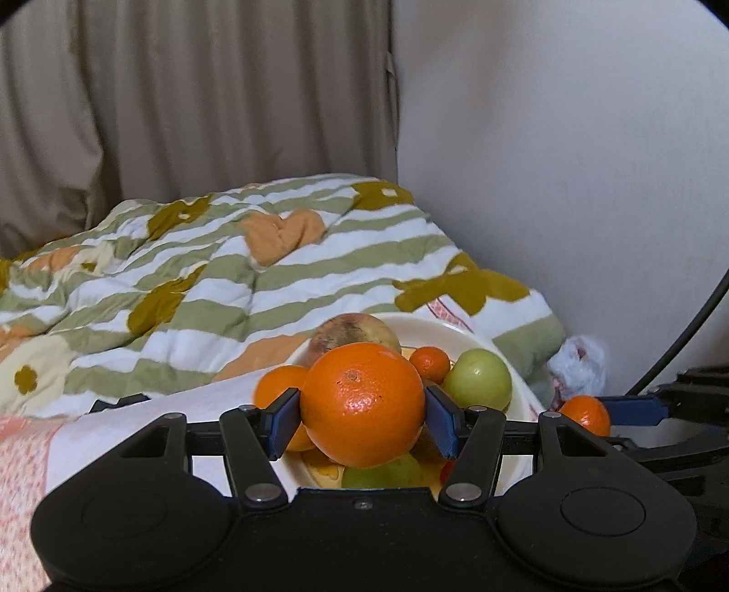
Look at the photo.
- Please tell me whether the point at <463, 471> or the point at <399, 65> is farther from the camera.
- The point at <399, 65>.
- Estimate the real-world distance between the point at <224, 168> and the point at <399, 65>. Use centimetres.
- 75.6 cm.
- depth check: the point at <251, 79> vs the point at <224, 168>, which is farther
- The point at <224, 168>.
